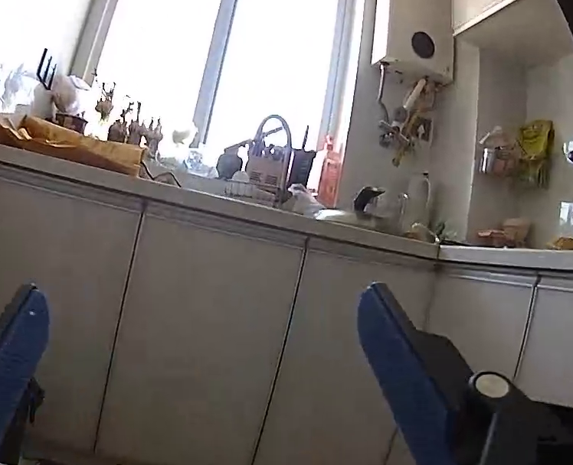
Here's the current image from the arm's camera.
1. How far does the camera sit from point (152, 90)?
1.698 m.
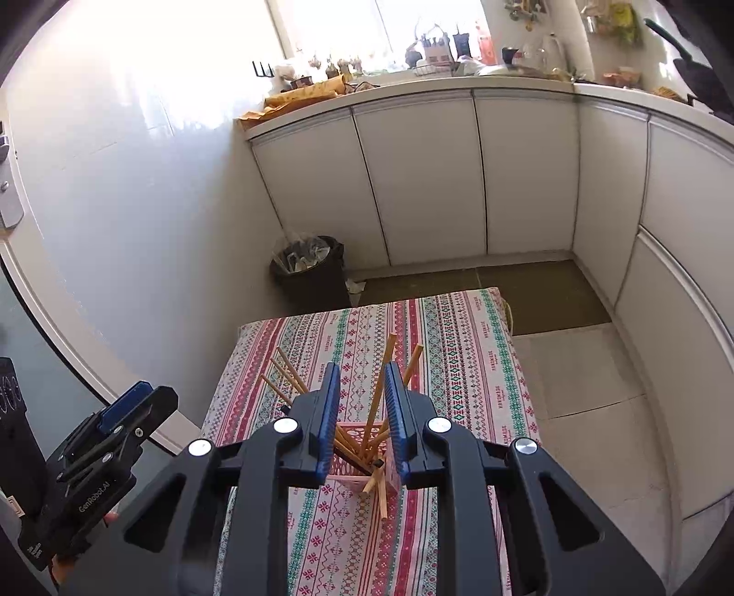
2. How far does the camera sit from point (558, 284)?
0.932 m.
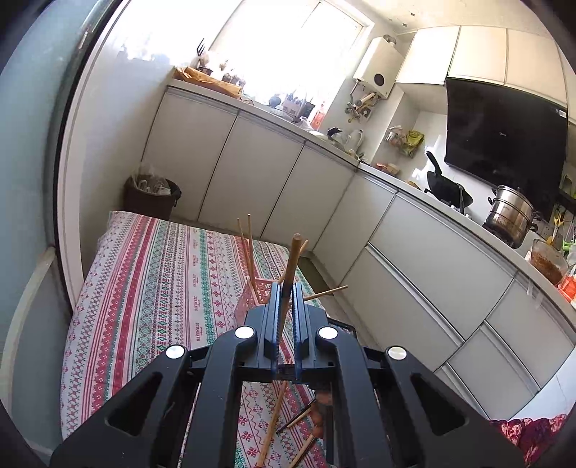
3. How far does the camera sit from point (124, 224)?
0.477 m.
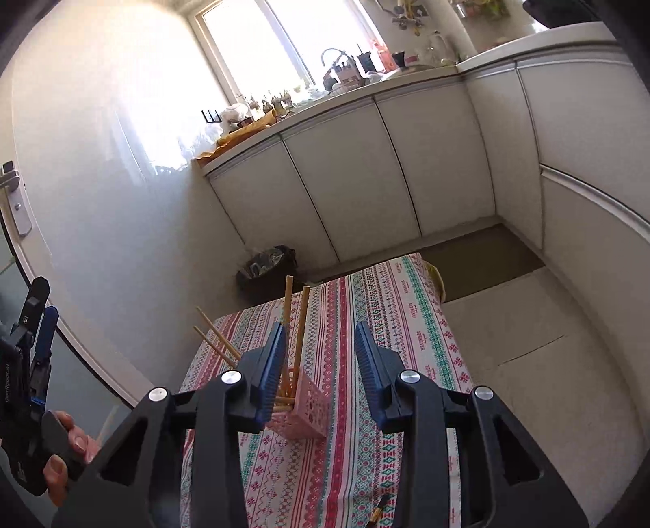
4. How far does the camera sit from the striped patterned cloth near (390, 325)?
0.435 m.
